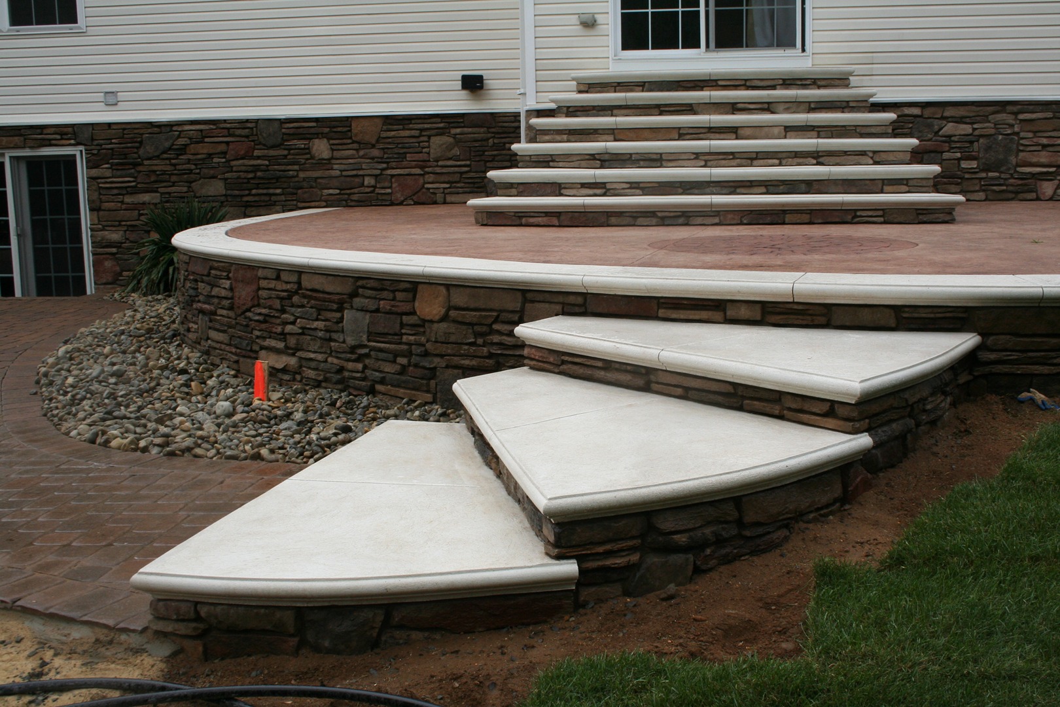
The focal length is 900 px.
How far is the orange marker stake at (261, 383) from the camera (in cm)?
546.1
